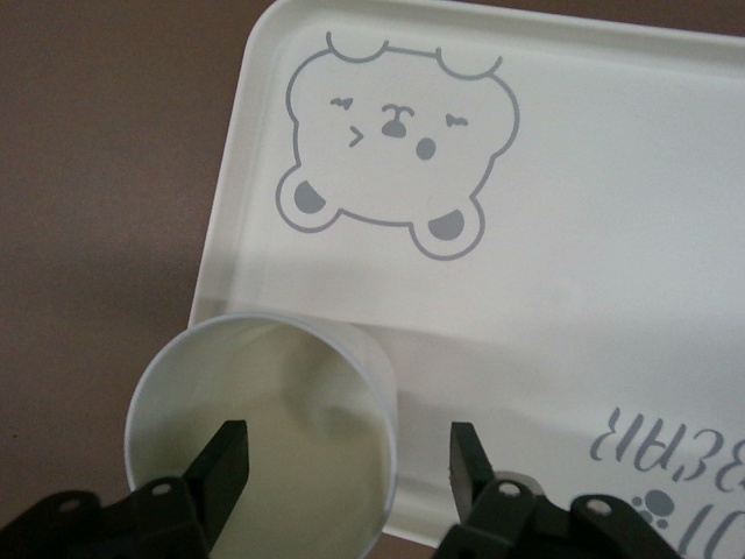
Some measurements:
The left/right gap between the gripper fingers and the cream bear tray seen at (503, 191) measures 0.064 m to the right.
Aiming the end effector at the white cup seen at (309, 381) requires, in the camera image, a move up.
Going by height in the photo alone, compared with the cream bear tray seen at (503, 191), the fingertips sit lower.
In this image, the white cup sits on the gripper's left.
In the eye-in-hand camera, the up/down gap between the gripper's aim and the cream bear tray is 0.099 m up.
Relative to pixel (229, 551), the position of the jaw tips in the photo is higher.
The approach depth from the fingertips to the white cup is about 0.040 m.
